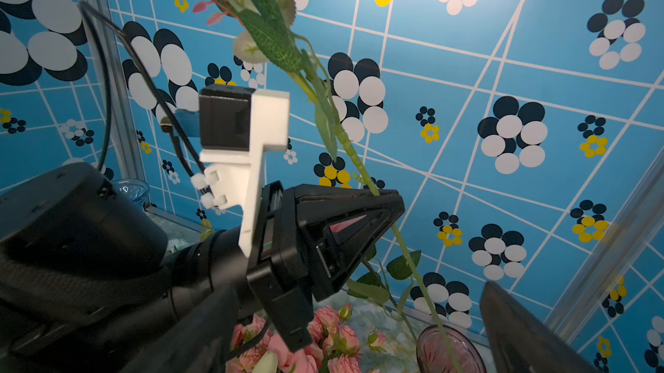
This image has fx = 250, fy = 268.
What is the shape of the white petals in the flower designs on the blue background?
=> The white petals are rounded ovals.
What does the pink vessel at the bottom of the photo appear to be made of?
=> Translucent glass
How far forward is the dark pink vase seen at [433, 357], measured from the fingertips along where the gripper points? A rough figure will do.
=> 146 mm.
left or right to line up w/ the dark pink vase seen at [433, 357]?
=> Right.
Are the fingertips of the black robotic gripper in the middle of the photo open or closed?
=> Closed
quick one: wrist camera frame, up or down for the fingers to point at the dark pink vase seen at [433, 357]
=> Down.
